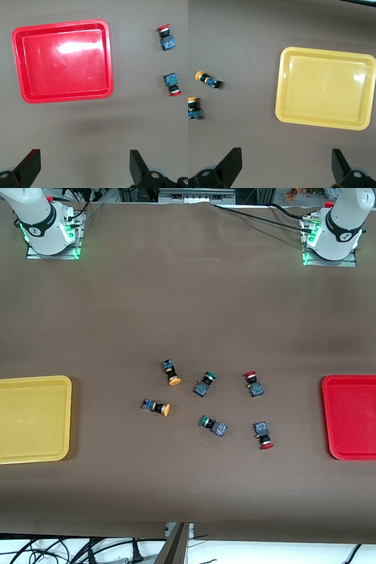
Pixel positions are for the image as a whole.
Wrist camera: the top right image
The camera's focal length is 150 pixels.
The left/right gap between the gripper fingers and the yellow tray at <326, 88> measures 5 in right.
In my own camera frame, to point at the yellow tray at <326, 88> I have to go up.
